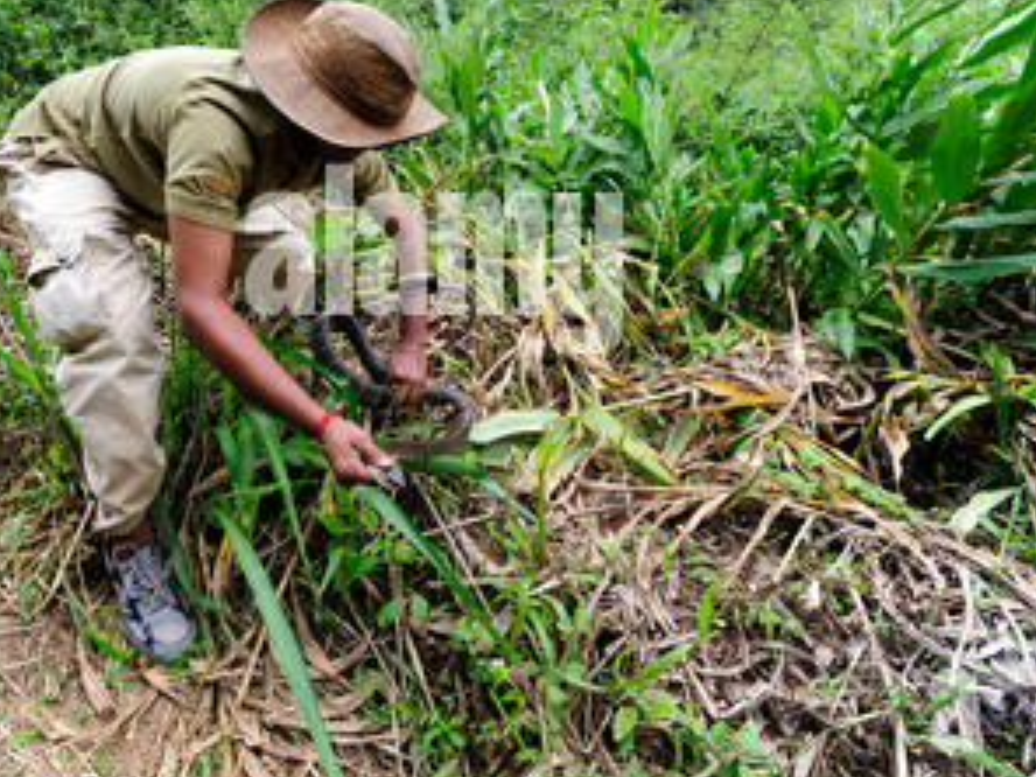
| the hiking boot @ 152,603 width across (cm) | 13.0 |
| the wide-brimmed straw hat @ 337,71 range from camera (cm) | 137.9 |
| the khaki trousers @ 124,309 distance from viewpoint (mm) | 1455 |
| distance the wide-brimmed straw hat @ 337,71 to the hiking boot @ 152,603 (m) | 1.096 |
